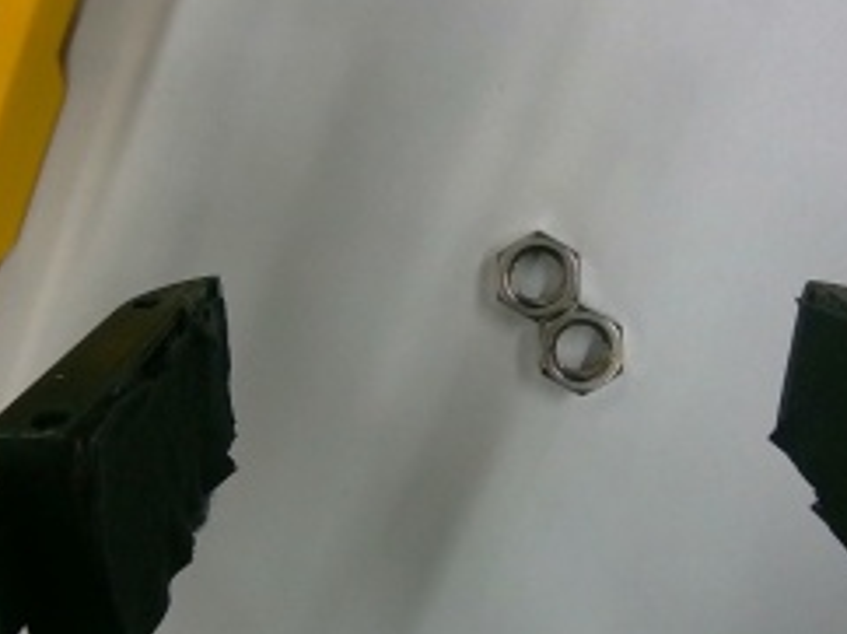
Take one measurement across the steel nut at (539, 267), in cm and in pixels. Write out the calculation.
True size ~ 2.2 cm
Edge pixels: (539, 232), (539, 320)
Apparent size = 320 - 232 = 88 px
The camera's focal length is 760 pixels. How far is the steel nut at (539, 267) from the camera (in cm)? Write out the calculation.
Depth = focal length * true size / apparent size = 760 * 2.2 / 88 = 19.0 cm
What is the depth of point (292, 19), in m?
0.206
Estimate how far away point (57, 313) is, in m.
0.220
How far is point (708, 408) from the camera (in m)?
0.199
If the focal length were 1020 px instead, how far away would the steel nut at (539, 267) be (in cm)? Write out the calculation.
Depth = focal length * true size / apparent size = 1020 * 2.2 / 88 = 25.5 cm
